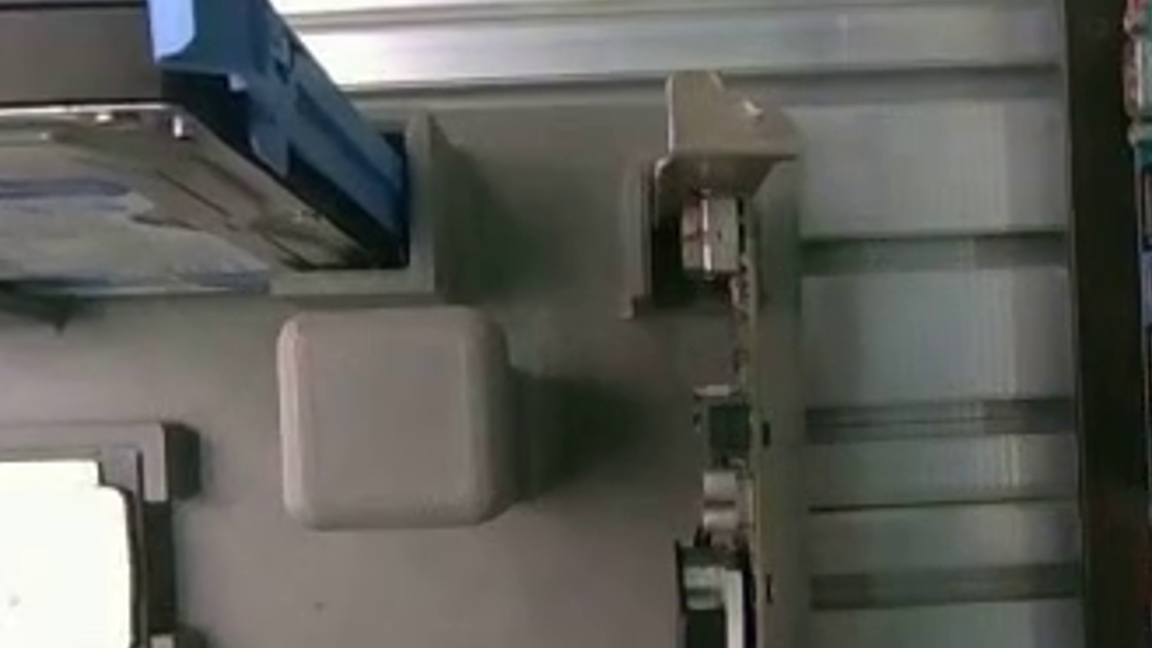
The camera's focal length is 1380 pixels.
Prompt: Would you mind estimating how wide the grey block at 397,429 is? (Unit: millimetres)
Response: 30

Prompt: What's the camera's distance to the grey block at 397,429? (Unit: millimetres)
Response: 180

